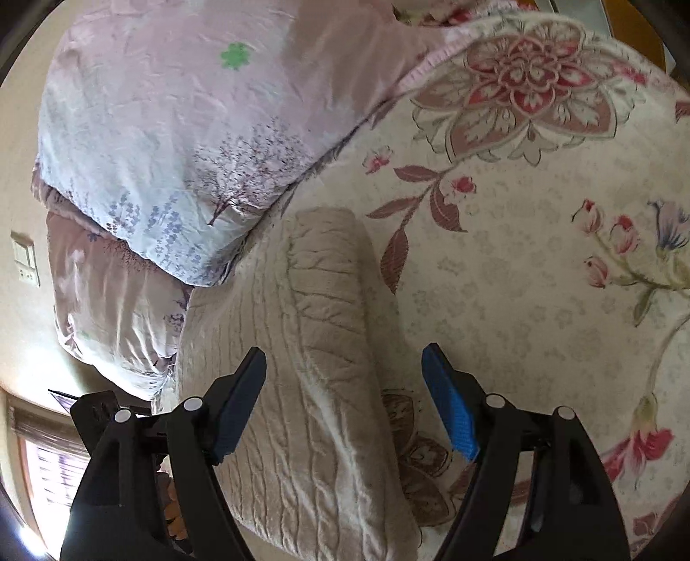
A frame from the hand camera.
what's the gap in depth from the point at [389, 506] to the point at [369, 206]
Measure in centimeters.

about 9.9 centimetres

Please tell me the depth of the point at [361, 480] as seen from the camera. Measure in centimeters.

about 8.7 centimetres

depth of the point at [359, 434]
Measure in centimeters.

about 9.9 centimetres

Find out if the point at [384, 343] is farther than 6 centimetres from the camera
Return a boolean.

true

